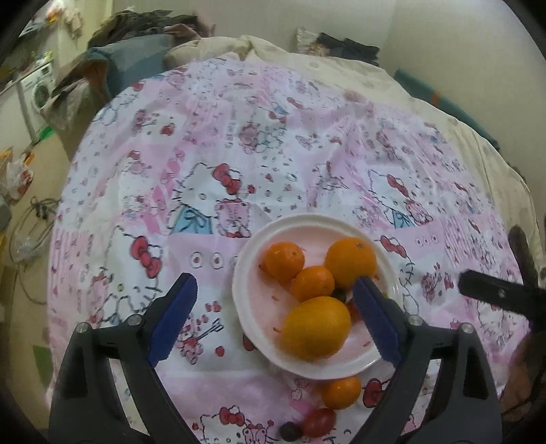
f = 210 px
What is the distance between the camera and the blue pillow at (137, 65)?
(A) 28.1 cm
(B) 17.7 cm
(A) 28.1 cm
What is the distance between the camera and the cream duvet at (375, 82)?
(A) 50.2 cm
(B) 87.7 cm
(B) 87.7 cm
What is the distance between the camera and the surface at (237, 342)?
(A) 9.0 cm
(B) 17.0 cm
(B) 17.0 cm
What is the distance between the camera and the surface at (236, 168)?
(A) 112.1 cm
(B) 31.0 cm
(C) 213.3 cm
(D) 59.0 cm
(B) 31.0 cm
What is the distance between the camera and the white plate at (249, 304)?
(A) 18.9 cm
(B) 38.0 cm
(A) 18.9 cm
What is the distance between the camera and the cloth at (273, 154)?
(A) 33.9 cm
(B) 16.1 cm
(A) 33.9 cm
